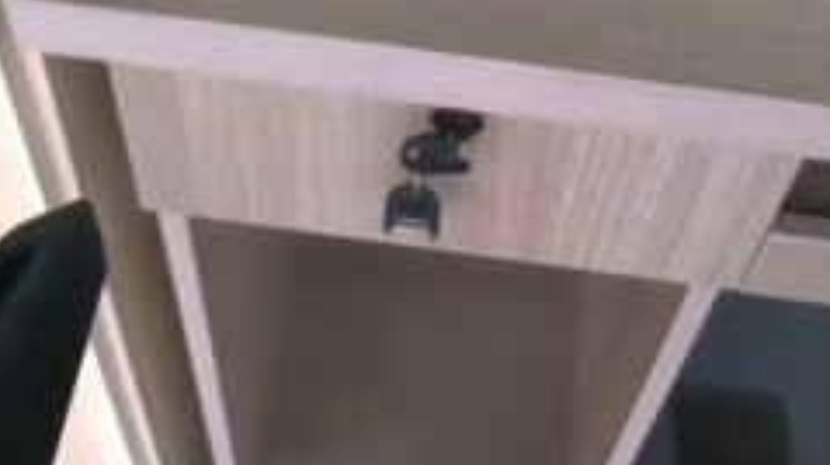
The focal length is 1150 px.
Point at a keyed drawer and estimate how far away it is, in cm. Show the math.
Position in the image: (578, 196)
Edges: (128, 134), (768, 220)
Apparent size = sqrt((768 - 128)**2 + (220 - 134)**2) = 646 px
Real size ~ 28.8 cm
Depth = focal length * real size / apparent size = 1150 * 28.8 / 646 = 51.3 cm
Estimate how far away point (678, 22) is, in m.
0.447
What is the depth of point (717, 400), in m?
1.149
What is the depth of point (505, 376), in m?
1.019
